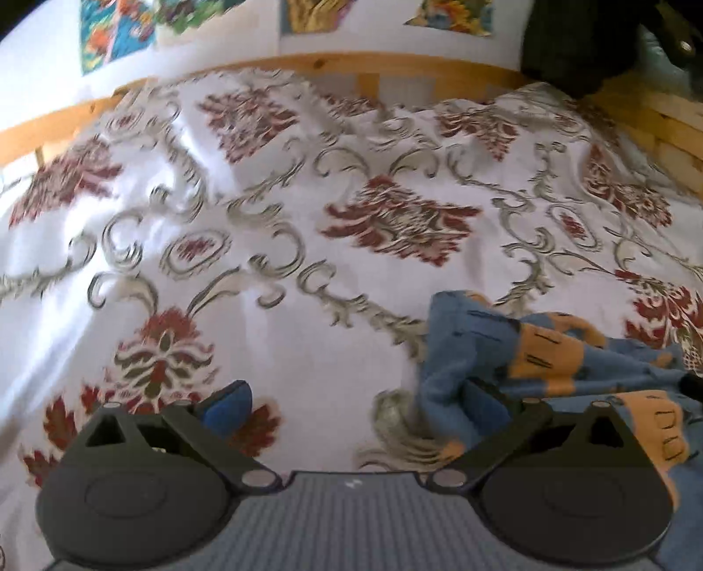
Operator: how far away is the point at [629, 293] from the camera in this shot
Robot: 0.198 metres.
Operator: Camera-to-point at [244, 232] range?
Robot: 0.280 metres.
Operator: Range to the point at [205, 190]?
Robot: 0.318 metres.
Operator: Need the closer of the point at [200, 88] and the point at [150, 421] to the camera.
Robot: The point at [150, 421].
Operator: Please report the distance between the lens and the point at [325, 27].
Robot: 0.540 metres.
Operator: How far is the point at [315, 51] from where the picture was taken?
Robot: 0.572 metres.
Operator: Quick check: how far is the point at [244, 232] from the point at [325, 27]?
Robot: 0.623 metres.
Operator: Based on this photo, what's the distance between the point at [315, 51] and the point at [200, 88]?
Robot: 0.332 metres.
